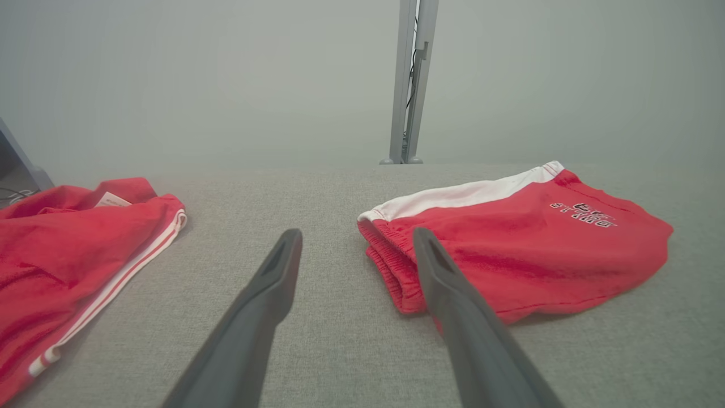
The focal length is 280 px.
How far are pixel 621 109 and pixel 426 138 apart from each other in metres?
0.49

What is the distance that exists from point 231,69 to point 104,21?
0.26m

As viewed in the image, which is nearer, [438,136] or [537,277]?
[537,277]

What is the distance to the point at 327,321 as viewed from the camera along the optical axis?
207 millimetres

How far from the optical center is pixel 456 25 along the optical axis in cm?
55.3

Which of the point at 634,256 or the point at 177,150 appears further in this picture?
the point at 177,150

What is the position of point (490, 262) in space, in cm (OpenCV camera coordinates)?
(9.1, 3.2, 19.5)

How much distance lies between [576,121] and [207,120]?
907 mm

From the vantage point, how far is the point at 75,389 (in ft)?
0.56

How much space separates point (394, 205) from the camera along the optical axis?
0.25 m

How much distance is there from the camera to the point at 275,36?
1.802 ft

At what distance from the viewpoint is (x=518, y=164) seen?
43.9 centimetres

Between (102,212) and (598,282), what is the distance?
43.4cm

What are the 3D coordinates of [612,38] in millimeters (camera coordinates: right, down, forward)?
(541, -390, 562)

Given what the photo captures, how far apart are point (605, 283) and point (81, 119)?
3.309 ft

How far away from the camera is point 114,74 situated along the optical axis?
1.893 feet

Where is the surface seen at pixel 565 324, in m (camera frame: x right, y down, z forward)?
(0.153, 0.081, 0.204)

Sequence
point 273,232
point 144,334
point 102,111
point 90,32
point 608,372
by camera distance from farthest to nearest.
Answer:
point 102,111 → point 90,32 → point 273,232 → point 144,334 → point 608,372

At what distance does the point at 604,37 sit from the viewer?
56.2 cm

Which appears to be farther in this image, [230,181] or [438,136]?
[438,136]

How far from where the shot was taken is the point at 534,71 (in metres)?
0.61

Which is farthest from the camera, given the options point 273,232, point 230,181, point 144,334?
point 230,181

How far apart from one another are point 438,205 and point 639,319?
0.18m
